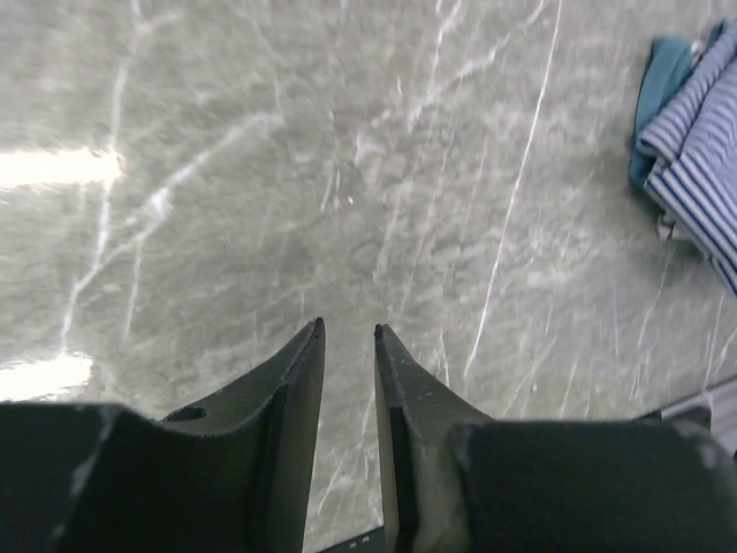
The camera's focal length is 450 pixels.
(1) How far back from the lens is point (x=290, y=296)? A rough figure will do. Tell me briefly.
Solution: Roughly 0.30 metres from the viewpoint.
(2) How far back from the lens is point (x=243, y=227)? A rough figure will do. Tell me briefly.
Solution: Roughly 0.28 metres from the viewpoint.
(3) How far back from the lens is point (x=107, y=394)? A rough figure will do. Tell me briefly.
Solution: Roughly 0.26 metres from the viewpoint.
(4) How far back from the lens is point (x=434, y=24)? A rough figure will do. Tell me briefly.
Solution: Roughly 0.32 metres from the viewpoint.
